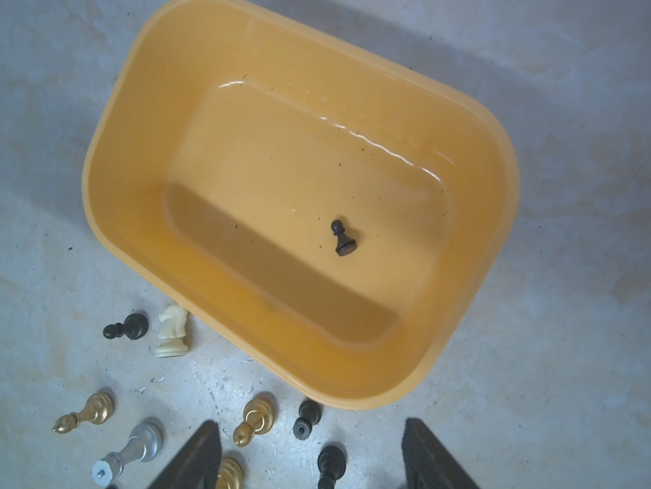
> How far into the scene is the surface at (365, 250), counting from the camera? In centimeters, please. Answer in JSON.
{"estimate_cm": 21.3}
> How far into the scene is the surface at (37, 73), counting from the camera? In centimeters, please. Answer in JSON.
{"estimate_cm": 28.5}
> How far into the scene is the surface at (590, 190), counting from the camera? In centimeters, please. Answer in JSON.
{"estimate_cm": 19.4}
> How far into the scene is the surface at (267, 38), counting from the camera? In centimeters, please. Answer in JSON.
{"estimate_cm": 18.5}
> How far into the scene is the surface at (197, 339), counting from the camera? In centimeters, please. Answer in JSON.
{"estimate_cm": 23.6}
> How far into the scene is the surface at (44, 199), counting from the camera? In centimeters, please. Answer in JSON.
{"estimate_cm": 27.4}
